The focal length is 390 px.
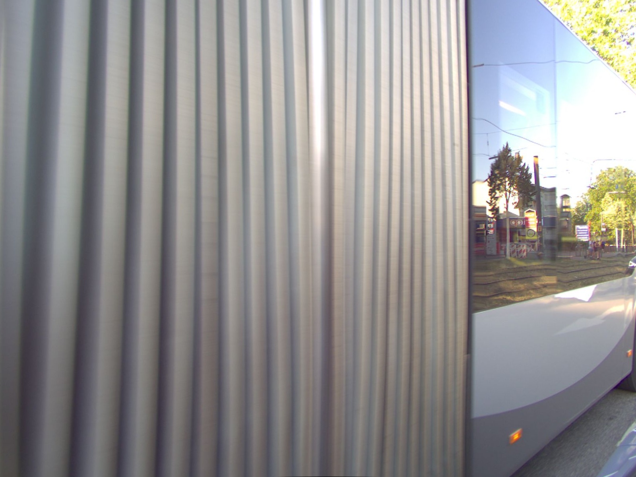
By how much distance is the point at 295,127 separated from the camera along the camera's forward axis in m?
1.18

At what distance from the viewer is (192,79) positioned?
1007 mm

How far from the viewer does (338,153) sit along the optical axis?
1416 mm

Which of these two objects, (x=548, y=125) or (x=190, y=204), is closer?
(x=190, y=204)

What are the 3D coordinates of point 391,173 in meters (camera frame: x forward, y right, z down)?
(1.56, 0.29, -0.25)

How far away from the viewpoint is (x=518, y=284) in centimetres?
531

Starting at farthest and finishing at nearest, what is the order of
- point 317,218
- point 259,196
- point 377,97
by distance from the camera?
point 377,97 → point 317,218 → point 259,196

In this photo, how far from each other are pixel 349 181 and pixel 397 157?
258mm

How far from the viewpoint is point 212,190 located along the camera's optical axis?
1.11 metres

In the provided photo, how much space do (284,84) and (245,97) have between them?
152 millimetres

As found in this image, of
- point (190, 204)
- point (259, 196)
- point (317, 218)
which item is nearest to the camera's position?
point (190, 204)

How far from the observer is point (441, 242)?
370cm

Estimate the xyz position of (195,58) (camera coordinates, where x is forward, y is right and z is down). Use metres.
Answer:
(1.04, -0.32, -0.46)

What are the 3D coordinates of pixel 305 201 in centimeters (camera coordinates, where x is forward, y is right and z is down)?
(126, -4, -11)

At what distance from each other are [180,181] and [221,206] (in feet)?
0.40

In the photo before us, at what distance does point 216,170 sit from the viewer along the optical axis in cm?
104

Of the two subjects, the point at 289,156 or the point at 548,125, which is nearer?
the point at 289,156

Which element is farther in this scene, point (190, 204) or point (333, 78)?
point (333, 78)

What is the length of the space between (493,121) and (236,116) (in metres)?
1.28

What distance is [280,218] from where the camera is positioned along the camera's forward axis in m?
1.20

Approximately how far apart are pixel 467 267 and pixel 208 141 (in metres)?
2.45

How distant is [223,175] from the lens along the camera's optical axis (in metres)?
1.03

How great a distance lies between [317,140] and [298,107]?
14 centimetres
